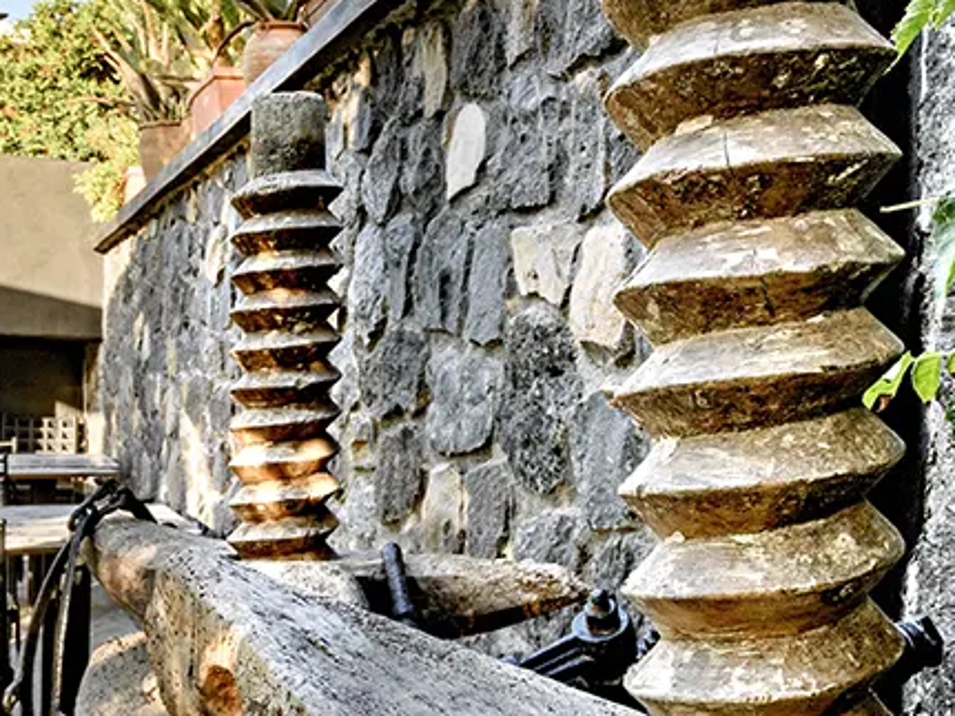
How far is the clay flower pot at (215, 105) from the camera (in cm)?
517.6
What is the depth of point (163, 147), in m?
6.402
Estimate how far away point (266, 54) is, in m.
4.305
